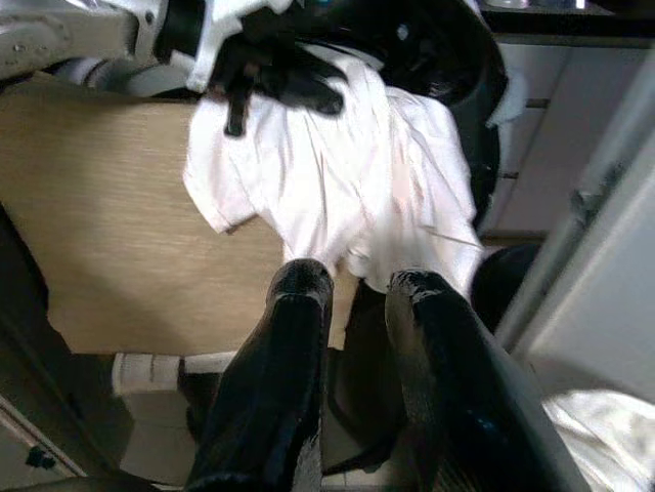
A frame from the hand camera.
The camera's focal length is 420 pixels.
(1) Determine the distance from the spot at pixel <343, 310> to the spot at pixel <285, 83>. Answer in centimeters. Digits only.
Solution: 23.6
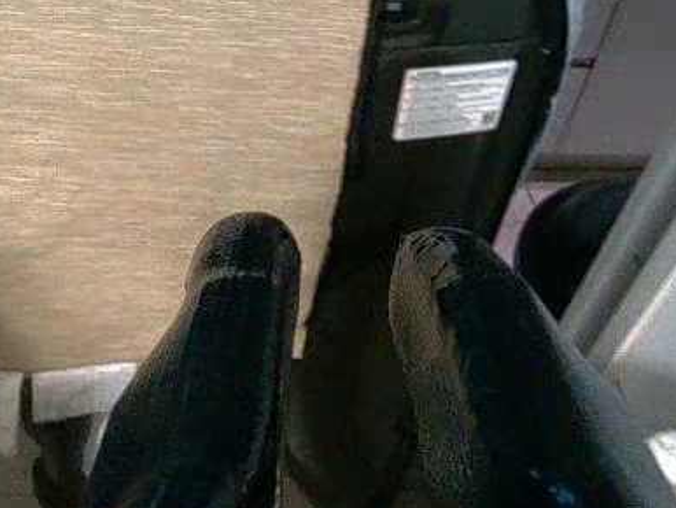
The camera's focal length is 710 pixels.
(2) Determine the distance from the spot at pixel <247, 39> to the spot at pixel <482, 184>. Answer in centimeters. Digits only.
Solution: 17.5
